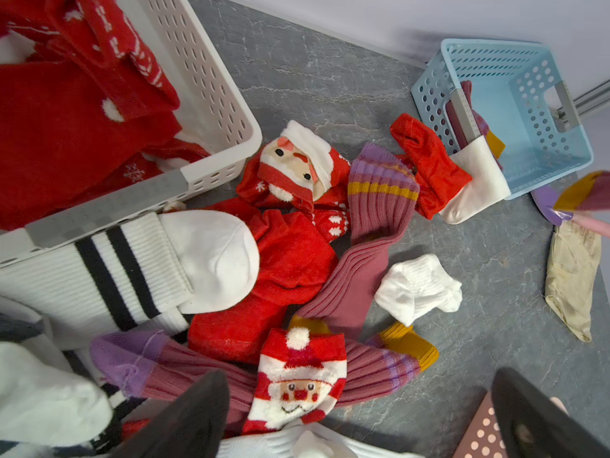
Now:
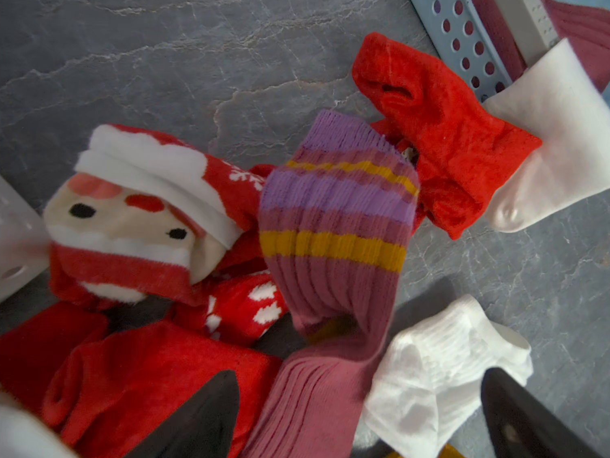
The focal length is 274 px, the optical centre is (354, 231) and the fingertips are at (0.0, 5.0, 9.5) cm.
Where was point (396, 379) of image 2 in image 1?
[394, 281]
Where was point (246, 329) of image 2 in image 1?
[326, 235]
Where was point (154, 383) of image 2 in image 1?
[292, 239]
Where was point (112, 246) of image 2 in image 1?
[286, 171]
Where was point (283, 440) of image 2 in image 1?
[338, 293]
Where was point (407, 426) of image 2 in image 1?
[399, 300]
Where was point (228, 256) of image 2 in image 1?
[321, 197]
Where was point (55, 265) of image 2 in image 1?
[252, 174]
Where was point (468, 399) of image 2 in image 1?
[429, 301]
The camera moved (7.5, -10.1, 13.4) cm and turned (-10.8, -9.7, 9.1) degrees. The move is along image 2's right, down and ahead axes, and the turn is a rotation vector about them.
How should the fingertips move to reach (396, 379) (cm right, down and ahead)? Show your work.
In image 1: (394, 281)
Lens distortion: small
Corrected for the turn = (394, 281) rotated by (10.8, 9.7, -9.1) degrees = (446, 219)
Parallax in y = 219 - 379 = -160 px
Pixels from centre = 219 - 231 = -12 px
Depth = (focal length * move down - pixels from centre * move ahead) / parallax = (274 * (-10.1) - (-12) * 13.4) / (-160) = (-2767.4 - (-160.8)) / (-160) = -2606.6 / (-160) = 16.3 cm
Right of the camera ≈ 2.5 cm
Down from the camera ≈ 8.2 cm
Offset = (right, down, depth) - fingertips = (2.5, 8.2, 16.3) - (0.0, 5.0, 9.5) = (2.5, 3.2, 6.8) cm
Between the fingers? no
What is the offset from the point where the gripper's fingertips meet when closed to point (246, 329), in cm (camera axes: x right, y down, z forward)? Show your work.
In image 1: (326, 235)
Lens distortion: small
Corrected for the turn = (326, 235) rotated by (10.8, 9.7, -9.1) degrees = (369, 184)
Parallax in y = 184 - 329 = -145 px
Pixels from centre = 184 - 231 = -47 px
Depth = (focal length * move down - pixels from centre * move ahead) / parallax = (274 * (-10.1) - (-47) * 13.4) / (-145) = (-2767.4 - (-629.8)) / (-145) = -2137.6 / (-145) = 14.7 cm
Right of the camera ≈ -5.8 cm
Down from the camera ≈ 5.0 cm
Offset = (right, down, depth) - fingertips = (-5.8, 5.0, 14.7) - (0.0, 5.0, 9.5) = (-5.8, 0.0, 5.2) cm
Between the fingers? no
